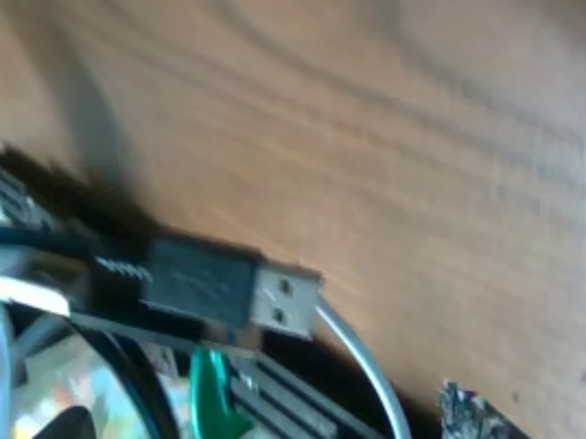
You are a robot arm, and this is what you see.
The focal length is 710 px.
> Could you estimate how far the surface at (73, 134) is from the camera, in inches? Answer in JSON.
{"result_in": 18.4}
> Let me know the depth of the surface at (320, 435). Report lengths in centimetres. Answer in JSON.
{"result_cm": 32.0}
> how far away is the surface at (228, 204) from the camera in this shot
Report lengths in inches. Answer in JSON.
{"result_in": 13.4}
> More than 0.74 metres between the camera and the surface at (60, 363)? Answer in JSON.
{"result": false}
